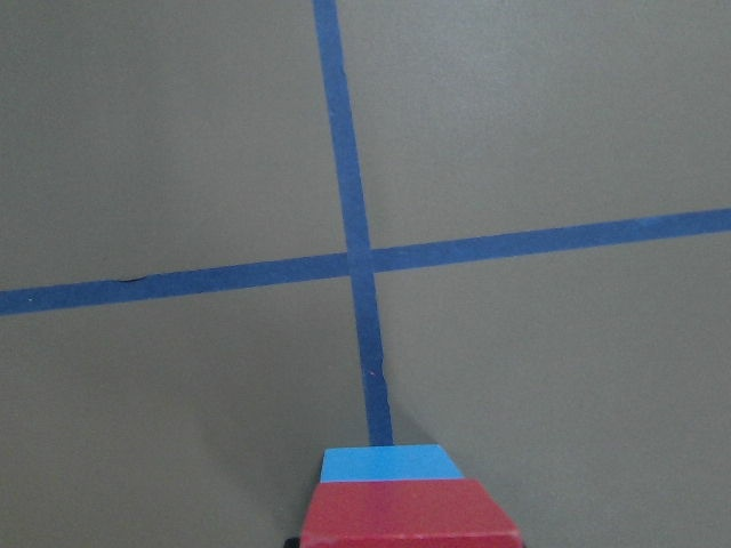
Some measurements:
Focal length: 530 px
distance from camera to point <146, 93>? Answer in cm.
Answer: 22.5 centimeters
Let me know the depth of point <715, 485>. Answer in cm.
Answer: 22.1 centimeters
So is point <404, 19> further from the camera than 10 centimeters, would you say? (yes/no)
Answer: yes
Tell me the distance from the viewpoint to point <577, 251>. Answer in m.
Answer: 0.226 meters
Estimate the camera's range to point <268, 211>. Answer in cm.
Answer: 22.4 centimeters
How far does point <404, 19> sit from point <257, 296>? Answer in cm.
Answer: 13.6 centimeters
